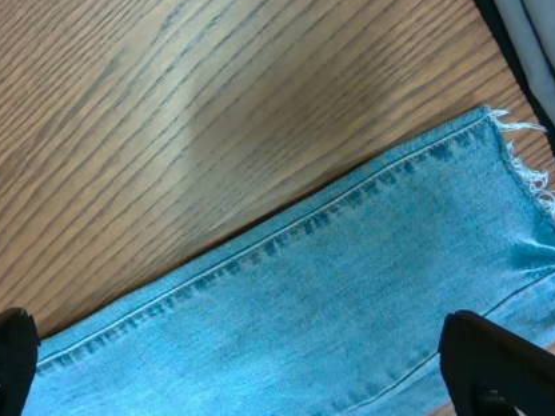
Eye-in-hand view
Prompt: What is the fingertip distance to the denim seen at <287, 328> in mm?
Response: 219 millimeters

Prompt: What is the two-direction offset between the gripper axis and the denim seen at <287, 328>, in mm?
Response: right 33 millimeters, down 150 millimeters

